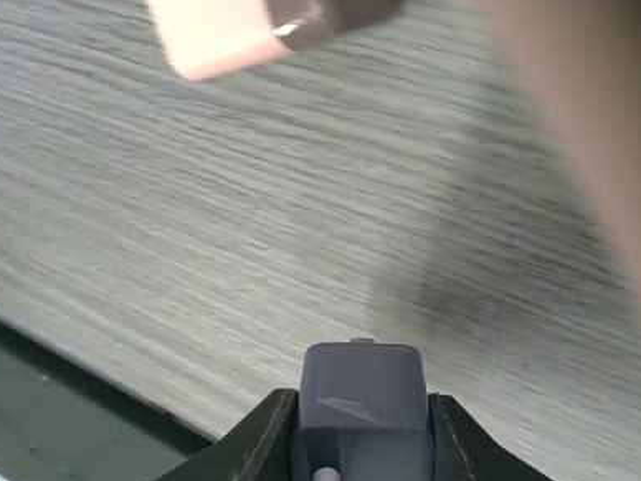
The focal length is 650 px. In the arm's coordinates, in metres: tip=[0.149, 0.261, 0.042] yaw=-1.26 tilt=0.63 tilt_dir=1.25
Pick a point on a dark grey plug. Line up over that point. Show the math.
Dark grey plug: pixel (364, 427)
Going straight down, the gripper lands at: (423, 347)
Gap right in the image ≈ 0.012 m (measured parallel to the ground, though from here the point appears left of the landing spot)
Gap up in the image ≈ 0.012 m (measured parallel to the ground, though from here the point appears below the landing spot)
Image right, in the arm's axes = (cos(yaw), sin(yaw)) = (cos(-1.26), sin(-1.26)) = (0.306, -0.952)
Image up, in the arm's axes = (-sin(yaw), cos(yaw)) = (0.952, 0.306)
Move = gap right × image right + gap up × image up = 0.012 × (0.306, -0.952) + 0.012 × (0.952, 0.306) = (0.015, -0.008) m
Target = tip + move = (0.149, 0.261) + (0.015, -0.008) = (0.164, 0.253) m
Length of the move = √(0.015² + (-0.008)²) = 0.017 m
Lined up before moving (within 0.02 m)? 0.017 < 0.02, so yes
